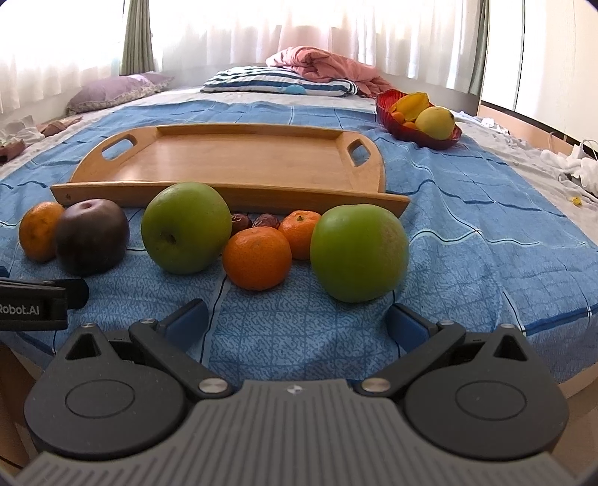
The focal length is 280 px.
In camera coordinates, the bare wooden tray at 239,159 has a depth of 33.4 cm.
The estimated distance from the bare wooden tray at 239,159 to point 290,159 is 6.4 cm.
Depth-wise, point 435,127 exceeds point 306,232 by 31.0 cm.
Of the two, point 290,159 and point 483,346, the one nearest the camera is point 483,346.
Point 188,187 is at a depth of 16.3 cm.
Point 445,415 lies at a distance from point 306,232 of about 14.7 cm.
The 3D distance between point 151,46 and point 483,346 comes to 206.6 cm.
